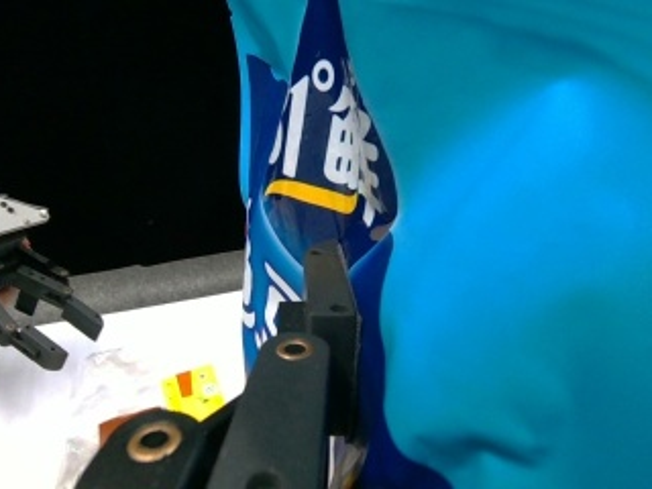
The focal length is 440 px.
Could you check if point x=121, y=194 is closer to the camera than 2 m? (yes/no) Yes
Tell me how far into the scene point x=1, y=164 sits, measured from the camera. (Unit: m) About 1.019 m
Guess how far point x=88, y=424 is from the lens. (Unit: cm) About 36.3 cm
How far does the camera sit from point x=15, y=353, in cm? About 45.6 cm
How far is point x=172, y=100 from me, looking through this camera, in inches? About 42.8 in
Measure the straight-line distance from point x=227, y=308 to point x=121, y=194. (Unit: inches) About 32.9 in
